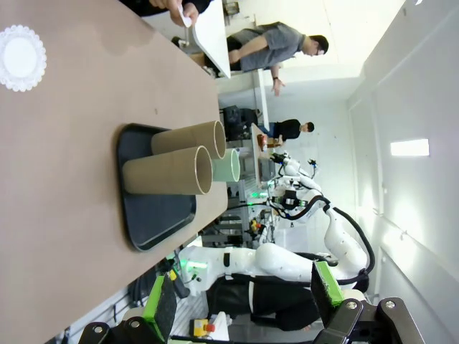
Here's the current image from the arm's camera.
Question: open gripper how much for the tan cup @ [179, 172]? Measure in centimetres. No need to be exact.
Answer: Around 7 centimetres

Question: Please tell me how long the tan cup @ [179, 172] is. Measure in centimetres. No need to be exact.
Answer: Around 17 centimetres

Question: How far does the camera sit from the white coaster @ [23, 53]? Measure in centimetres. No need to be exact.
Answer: Around 24 centimetres

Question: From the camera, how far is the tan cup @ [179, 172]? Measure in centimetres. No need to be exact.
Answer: Around 43 centimetres

